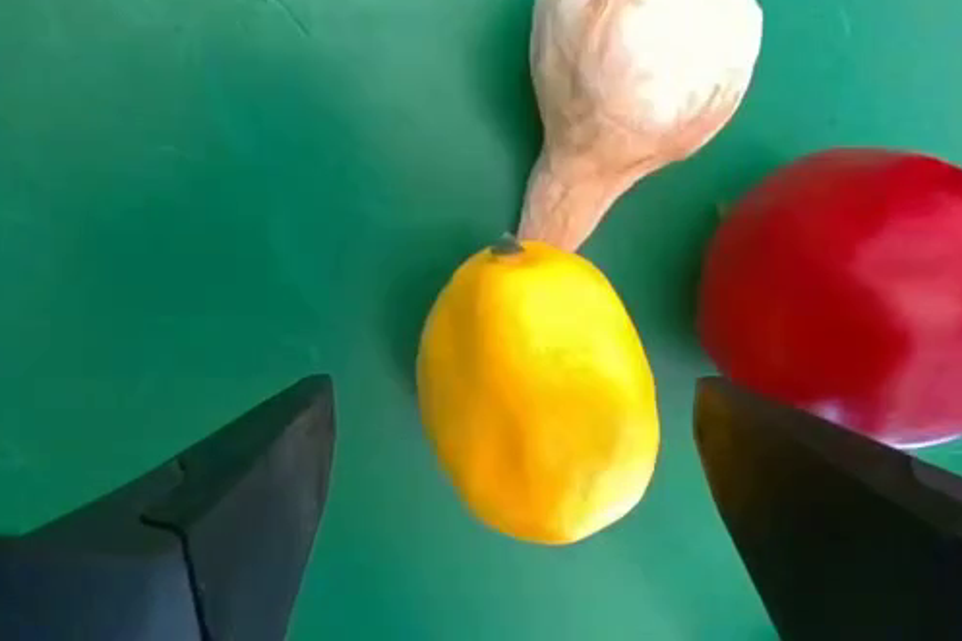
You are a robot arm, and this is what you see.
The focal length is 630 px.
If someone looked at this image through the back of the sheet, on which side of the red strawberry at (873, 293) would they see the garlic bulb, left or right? right
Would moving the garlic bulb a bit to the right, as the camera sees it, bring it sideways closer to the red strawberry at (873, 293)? yes
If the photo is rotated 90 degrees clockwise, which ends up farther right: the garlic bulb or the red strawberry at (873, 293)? the garlic bulb
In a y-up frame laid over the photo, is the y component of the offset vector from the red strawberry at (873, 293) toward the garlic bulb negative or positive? positive
